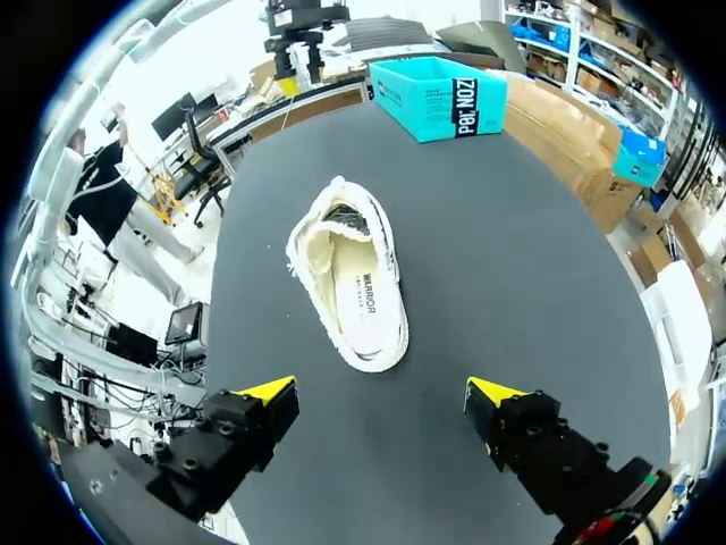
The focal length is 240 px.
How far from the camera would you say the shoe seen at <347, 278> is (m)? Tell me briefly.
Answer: That's 0.277 m.
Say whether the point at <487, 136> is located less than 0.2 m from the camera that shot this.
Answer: No.
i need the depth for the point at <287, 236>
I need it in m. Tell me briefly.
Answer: 0.359 m, roughly.
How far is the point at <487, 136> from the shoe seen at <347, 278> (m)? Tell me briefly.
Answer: That's roughly 0.464 m.
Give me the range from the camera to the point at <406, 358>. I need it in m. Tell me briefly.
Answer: Roughly 0.249 m.
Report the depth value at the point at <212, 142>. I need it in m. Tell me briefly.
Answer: The camera is 0.950 m from the point at <212, 142>.
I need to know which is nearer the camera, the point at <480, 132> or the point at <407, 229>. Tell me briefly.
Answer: Should be the point at <407, 229>.
